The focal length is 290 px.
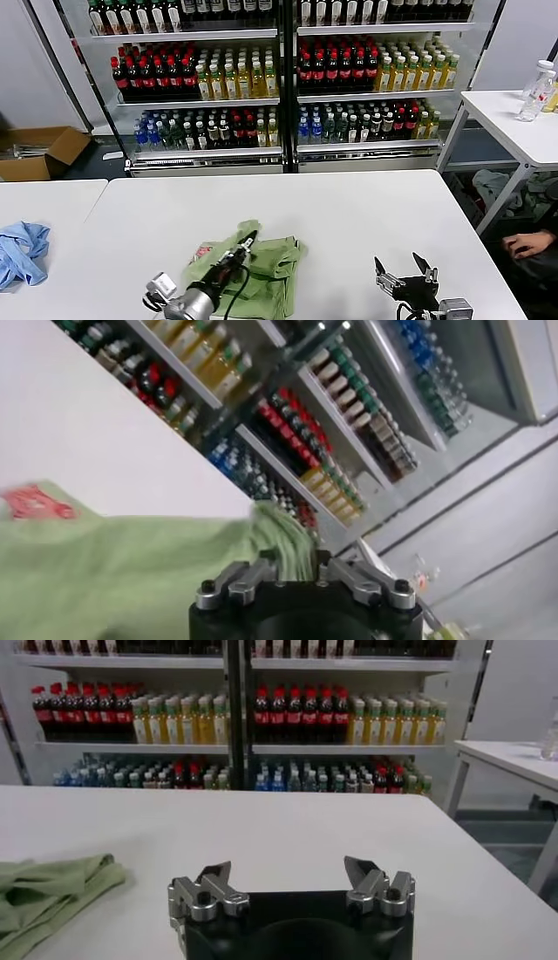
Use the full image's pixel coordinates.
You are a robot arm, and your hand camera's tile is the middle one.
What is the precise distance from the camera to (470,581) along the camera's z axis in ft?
10.651

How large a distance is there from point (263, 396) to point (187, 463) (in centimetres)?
71.9

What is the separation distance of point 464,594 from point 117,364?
13.019ft

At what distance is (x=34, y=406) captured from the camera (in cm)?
30.2

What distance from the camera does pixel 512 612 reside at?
3628 millimetres

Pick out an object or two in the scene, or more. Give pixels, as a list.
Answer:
- clothes (126, 564)

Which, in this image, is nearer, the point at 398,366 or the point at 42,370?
the point at 42,370

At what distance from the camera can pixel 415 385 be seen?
4.640 feet

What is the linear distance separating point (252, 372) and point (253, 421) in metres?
0.206

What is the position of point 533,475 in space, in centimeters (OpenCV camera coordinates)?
(234.0, -4.0, 267.6)

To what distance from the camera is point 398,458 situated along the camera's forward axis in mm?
1548

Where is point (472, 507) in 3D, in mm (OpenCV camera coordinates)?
(1830, 269, 2752)

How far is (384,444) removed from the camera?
150.0 cm

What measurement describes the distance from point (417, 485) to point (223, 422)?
3.538 ft

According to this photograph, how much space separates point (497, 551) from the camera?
10.112 feet

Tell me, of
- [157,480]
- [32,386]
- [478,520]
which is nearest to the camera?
[32,386]

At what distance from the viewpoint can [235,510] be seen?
53.5cm

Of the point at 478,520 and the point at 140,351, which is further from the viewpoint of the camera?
the point at 478,520
